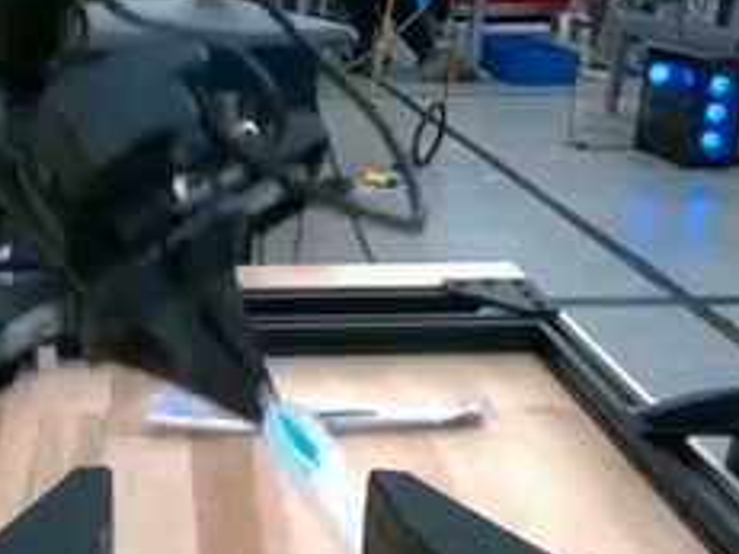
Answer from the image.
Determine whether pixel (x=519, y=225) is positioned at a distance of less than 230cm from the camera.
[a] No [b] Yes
[a] No
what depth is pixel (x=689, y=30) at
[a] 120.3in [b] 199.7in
[b] 199.7in
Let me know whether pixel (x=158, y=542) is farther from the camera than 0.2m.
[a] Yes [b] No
[a] Yes
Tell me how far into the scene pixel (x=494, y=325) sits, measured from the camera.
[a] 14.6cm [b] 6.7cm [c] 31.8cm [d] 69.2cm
[d] 69.2cm
